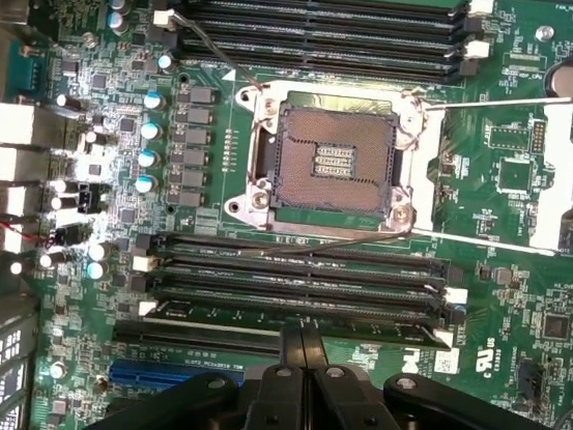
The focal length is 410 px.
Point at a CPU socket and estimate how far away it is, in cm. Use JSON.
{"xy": [338, 160], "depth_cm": 20.5}
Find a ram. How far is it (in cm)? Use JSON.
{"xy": [291, 314], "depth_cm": 20.3}
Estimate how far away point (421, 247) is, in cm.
20.5
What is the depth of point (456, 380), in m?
0.206
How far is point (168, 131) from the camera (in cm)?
20.8
